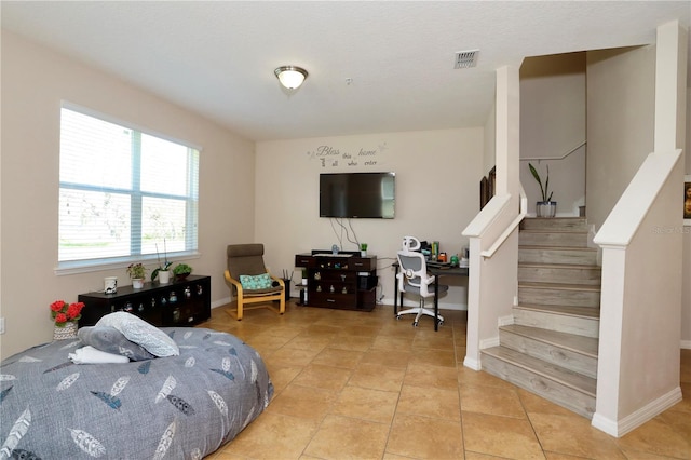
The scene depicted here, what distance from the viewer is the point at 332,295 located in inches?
194

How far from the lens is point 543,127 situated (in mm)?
4637

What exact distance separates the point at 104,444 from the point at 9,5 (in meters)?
2.85

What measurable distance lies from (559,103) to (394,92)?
8.69 feet

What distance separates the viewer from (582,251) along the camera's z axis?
3418 mm

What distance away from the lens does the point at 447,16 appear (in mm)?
2270

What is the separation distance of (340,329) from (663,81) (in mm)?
3566

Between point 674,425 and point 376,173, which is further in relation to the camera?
point 376,173

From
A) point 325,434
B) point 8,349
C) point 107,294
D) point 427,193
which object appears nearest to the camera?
point 325,434

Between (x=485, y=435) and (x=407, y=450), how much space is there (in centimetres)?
50

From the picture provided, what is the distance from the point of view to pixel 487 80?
10.7 ft

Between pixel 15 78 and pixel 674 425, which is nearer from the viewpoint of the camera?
pixel 674 425

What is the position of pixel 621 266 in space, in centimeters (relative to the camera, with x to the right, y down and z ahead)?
(160, 21, 193)

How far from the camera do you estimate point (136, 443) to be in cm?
145

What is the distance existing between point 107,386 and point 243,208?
4.08 meters

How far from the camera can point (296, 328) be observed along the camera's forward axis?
392cm

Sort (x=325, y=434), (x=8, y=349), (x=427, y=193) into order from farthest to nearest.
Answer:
(x=427, y=193)
(x=8, y=349)
(x=325, y=434)

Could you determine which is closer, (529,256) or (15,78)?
(15,78)

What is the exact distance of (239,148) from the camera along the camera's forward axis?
535 cm

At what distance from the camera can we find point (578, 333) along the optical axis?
8.81ft

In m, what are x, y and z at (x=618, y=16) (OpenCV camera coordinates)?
(1.86, -1.45, 2.26)

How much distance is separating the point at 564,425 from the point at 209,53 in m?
3.72

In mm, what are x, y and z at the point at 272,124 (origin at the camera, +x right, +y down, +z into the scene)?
(-1045, -1510, 4754)
